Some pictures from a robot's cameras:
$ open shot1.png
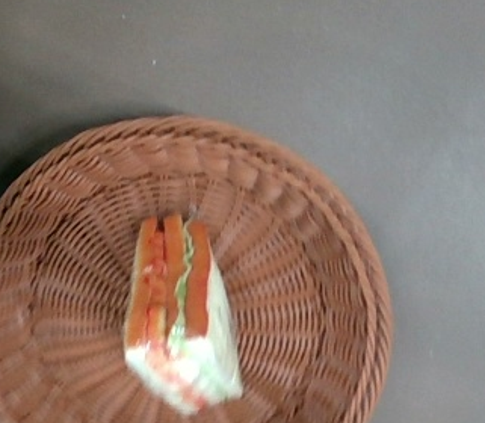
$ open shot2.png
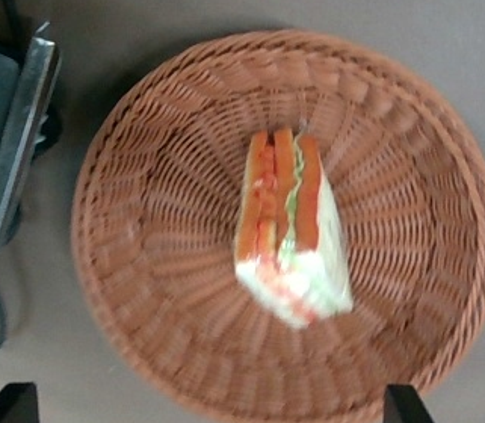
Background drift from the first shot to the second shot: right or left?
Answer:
right
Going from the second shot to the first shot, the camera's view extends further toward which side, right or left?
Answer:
right
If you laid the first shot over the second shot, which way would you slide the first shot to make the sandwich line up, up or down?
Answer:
up
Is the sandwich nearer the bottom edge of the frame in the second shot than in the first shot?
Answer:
no
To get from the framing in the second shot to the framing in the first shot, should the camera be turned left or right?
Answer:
right
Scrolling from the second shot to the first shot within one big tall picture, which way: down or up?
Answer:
up
